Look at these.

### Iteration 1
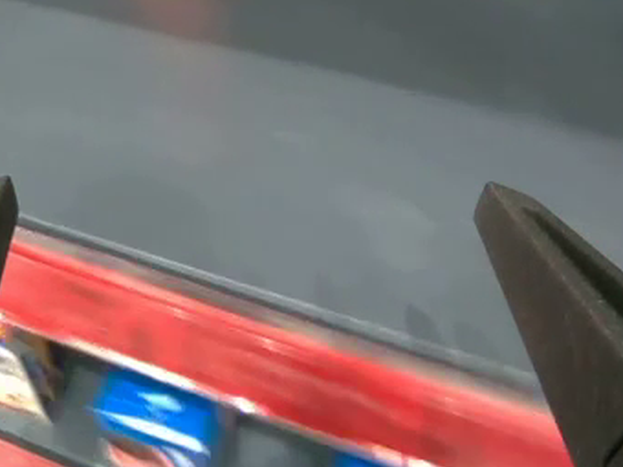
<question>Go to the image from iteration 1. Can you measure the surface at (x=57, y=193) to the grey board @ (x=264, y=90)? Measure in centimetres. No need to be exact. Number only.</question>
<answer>12</answer>
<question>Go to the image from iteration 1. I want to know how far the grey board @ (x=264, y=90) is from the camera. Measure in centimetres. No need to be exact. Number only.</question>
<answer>31</answer>

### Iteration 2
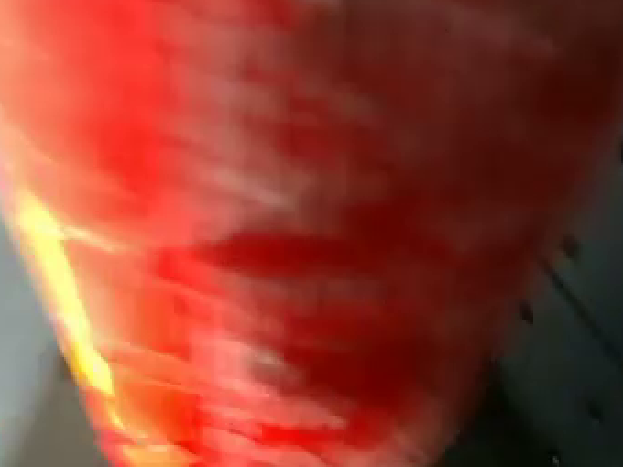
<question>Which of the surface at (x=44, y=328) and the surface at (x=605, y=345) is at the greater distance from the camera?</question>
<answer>surface at (x=44, y=328)</answer>
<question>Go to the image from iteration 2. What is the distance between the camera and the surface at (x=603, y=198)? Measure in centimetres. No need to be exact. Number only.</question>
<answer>14</answer>

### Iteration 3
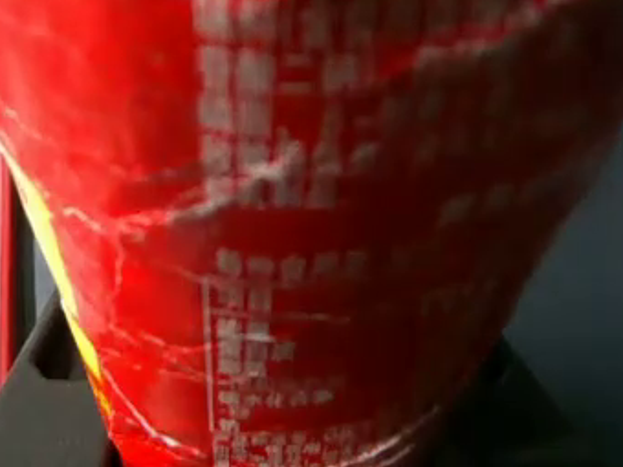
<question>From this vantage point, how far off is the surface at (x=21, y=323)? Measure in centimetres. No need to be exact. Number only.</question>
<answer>19</answer>

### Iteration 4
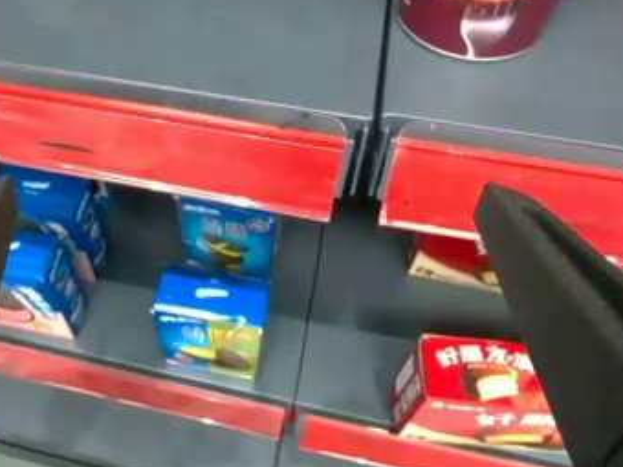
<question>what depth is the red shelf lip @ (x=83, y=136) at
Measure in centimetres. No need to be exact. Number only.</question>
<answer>25</answer>
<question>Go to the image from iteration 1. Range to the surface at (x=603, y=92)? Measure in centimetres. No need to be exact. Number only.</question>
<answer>35</answer>
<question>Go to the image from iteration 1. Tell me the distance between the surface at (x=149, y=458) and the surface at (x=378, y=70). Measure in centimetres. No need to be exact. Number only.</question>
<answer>35</answer>

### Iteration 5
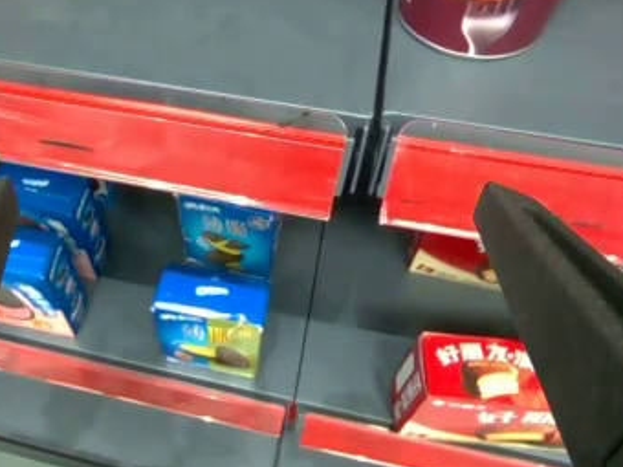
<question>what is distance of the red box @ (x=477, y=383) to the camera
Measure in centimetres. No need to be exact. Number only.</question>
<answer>50</answer>
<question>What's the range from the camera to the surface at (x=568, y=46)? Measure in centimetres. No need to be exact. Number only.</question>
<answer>28</answer>
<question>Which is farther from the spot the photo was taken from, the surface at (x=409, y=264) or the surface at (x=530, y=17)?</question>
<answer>surface at (x=409, y=264)</answer>
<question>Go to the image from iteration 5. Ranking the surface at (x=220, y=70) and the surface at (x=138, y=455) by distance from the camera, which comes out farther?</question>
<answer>surface at (x=138, y=455)</answer>

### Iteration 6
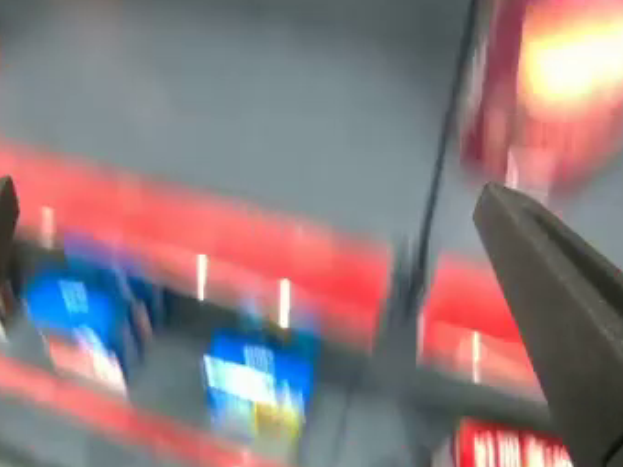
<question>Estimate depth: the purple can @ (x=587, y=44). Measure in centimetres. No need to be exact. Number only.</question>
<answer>24</answer>
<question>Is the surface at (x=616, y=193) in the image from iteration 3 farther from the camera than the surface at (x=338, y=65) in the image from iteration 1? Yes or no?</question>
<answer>no</answer>
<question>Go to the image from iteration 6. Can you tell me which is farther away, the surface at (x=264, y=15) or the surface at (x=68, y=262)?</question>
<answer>surface at (x=68, y=262)</answer>
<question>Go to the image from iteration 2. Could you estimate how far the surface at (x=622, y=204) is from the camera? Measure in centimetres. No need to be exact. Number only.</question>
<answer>13</answer>
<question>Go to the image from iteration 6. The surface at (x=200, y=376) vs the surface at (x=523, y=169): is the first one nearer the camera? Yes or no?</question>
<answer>no</answer>
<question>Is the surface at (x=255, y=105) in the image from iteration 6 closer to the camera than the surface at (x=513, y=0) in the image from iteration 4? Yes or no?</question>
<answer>no</answer>
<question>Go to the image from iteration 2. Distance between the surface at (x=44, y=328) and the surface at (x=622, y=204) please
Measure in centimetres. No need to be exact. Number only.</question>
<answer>16</answer>
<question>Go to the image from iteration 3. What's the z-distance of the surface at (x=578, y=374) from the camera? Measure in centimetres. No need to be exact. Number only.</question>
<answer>20</answer>
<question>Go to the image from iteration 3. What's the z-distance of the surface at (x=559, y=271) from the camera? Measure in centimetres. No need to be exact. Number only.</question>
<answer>23</answer>
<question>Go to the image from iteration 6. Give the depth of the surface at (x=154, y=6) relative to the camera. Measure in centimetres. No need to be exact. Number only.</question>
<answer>37</answer>
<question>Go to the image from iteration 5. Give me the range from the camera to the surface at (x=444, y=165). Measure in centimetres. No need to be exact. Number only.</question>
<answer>25</answer>
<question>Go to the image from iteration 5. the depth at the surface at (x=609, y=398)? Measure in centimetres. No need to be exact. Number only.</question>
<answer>9</answer>
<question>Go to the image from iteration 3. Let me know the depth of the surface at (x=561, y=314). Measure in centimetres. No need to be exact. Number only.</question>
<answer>22</answer>
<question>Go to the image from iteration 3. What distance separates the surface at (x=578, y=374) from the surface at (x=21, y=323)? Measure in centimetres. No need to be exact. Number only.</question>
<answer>18</answer>
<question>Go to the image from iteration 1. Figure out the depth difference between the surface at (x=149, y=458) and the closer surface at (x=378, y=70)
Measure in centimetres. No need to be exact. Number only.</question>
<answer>15</answer>
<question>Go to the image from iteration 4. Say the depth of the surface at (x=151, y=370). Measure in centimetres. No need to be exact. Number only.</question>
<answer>54</answer>
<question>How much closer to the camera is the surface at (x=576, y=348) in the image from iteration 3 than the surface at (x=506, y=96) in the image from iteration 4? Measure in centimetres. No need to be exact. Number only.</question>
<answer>5</answer>
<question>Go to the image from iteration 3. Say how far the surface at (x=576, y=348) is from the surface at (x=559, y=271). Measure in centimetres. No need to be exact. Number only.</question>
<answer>3</answer>
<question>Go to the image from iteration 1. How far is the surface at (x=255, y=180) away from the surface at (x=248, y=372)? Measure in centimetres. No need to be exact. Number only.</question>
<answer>8</answer>
